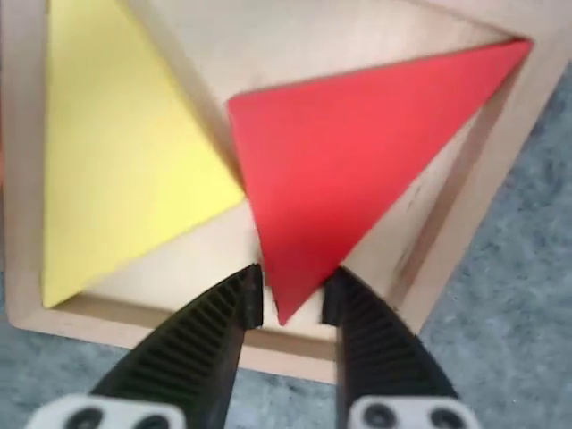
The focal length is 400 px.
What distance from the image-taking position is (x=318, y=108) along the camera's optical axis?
0.099 m

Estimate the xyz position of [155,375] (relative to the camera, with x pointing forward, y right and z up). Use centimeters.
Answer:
(8.3, -2.8, -3.3)

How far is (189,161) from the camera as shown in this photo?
10.4 centimetres

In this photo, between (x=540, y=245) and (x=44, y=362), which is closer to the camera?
(x=540, y=245)

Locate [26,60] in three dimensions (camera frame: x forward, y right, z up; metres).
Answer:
(0.092, -0.061, 0.035)

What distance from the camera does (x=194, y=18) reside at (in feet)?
0.298

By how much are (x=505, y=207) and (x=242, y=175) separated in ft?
0.237

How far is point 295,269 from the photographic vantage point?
119 mm

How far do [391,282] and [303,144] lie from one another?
0.175ft

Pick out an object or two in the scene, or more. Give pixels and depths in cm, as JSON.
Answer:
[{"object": "yellow triangle", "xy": [117, 152], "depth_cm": 10.2}, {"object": "red triangle", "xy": [349, 161], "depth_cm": 10.5}]

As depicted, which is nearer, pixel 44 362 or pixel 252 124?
pixel 252 124

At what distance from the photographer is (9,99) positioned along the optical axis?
0.095 m

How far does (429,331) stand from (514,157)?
59 mm

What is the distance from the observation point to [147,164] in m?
0.104

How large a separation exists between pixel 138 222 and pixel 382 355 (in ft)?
0.236

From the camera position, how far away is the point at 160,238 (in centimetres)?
11.3

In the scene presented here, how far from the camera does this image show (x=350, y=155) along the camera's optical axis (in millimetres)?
105
